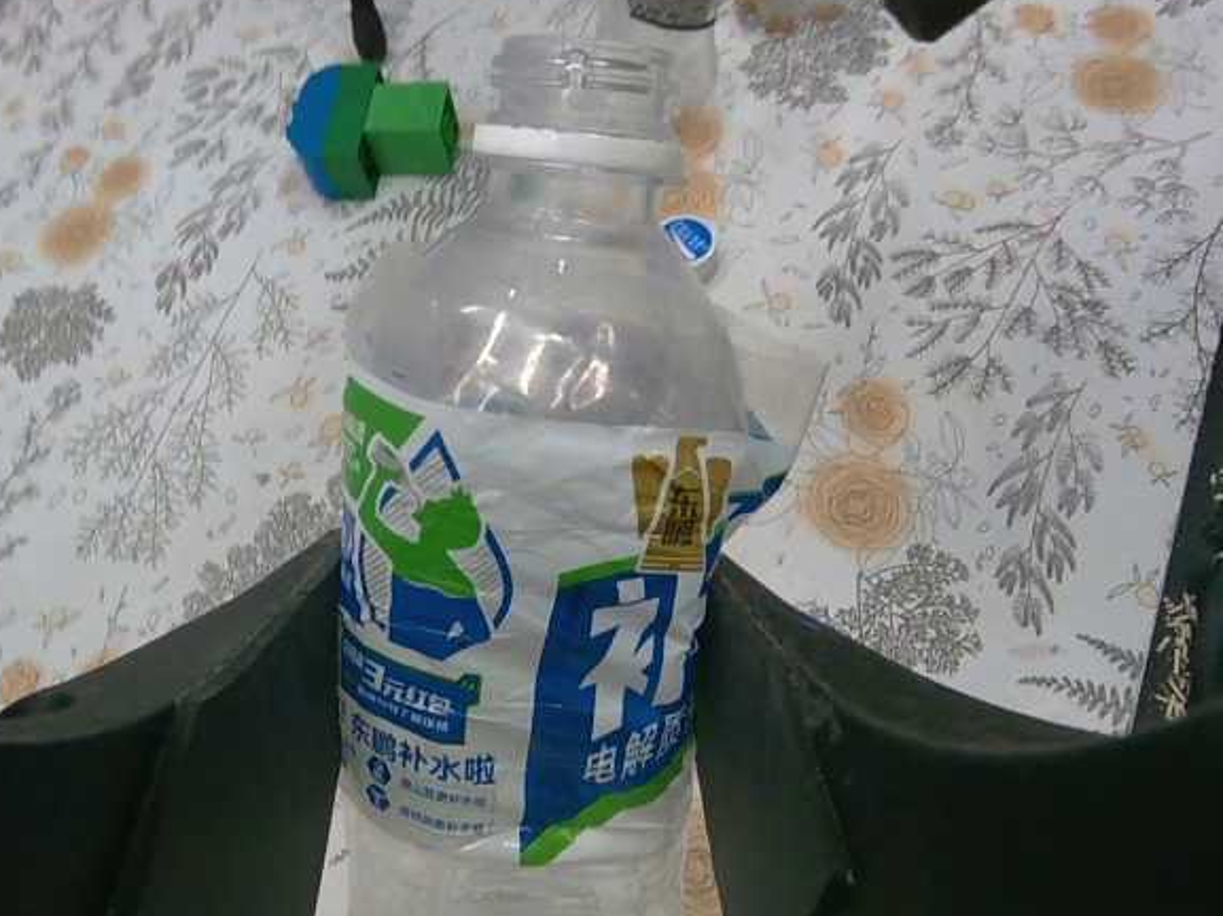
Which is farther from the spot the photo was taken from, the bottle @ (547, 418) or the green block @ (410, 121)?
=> the green block
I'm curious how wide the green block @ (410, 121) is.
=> 4.7 cm
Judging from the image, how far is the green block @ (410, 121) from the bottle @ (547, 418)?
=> 34.6 cm
